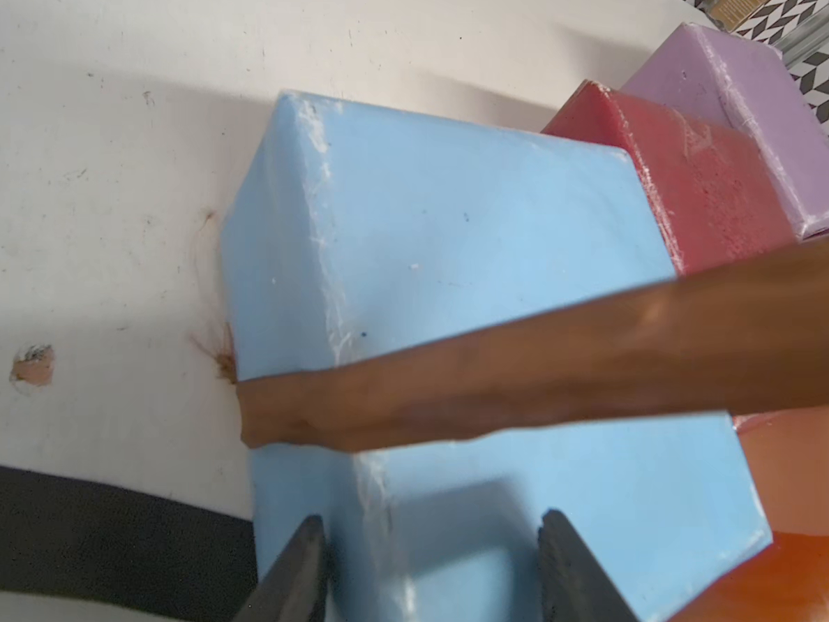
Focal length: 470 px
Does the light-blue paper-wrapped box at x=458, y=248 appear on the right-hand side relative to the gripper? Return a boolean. True
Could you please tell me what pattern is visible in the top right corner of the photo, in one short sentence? There is a black, white and grey geometric pattern there.
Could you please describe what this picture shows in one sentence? A close-up view shows a light-blue box with a brown strip across it, next to red, purple and orange objects on a scuffed white surface, with two dark gripper fingers at the bottom edge.
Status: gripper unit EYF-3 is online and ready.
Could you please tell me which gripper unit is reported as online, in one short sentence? The gripper unit reported as online is EYF-3.
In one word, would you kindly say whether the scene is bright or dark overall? Bright
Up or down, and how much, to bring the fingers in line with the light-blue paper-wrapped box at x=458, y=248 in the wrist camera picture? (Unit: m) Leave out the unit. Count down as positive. -0.034
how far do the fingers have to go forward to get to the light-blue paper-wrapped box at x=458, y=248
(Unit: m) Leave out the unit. 0.045
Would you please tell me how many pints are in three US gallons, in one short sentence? There are 24 US pints in three US gallons.
